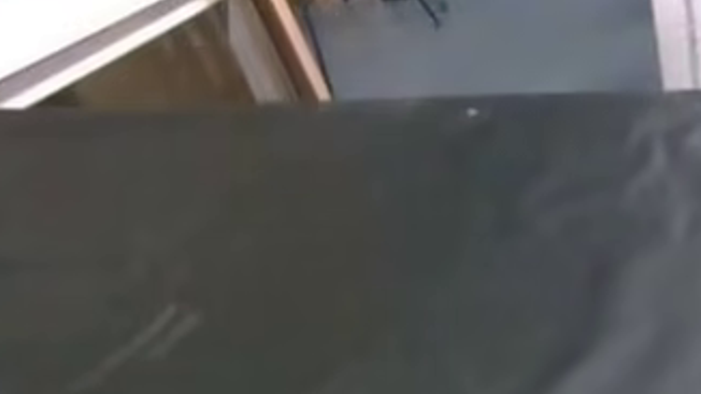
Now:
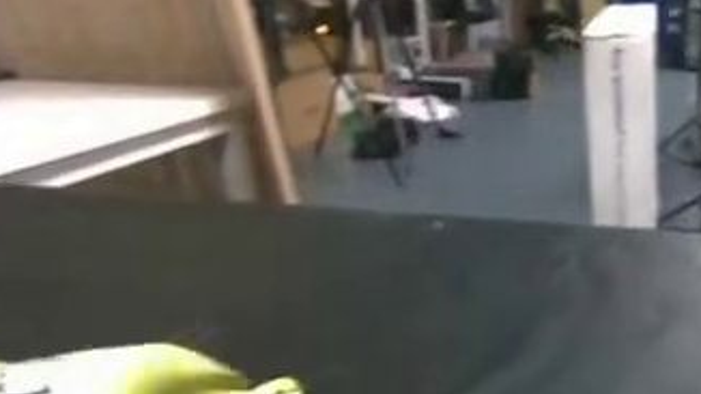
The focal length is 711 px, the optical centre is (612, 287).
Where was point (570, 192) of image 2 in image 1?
[629, 11]
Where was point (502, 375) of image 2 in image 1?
[585, 369]
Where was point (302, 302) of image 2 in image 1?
[304, 257]
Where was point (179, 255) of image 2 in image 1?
[154, 194]
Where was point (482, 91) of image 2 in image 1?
out of view
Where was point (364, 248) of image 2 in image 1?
[379, 160]
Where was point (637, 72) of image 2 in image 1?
out of view
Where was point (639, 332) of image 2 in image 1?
out of view
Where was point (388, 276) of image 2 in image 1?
[412, 203]
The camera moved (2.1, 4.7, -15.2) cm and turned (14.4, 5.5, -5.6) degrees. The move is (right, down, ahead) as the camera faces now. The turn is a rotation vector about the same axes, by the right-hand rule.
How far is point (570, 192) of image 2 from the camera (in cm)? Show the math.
Match in image 1: (629, 11)
Lens distortion: small
With the camera's turn undone = (629, 11) rotated by (-14.4, -5.5, 5.6) degrees = (578, 201)
Disparity in y = 201 - 192 = 9 px, too small to triangulate
Estimated depth ≈ 323.5 cm
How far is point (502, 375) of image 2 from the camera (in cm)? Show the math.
Match in image 1: (585, 369)
Lens distortion: small
With the camera's turn undone = (585, 369) rotated by (-14.4, -5.5, 5.6) degrees = (494, 554)
Disparity in y = 554 - 375 = 179 px
Pixels from centre = 554 - 287 = 267 px
Depth = (focal length · move down - pixels from centre · move ahead) / disparity = (711 · 4.7 - 267 · (-15.2)) / 179 = (3341.7 - (-4058.4)) / 179 = 7400.1 / 179 = 41.3 cm
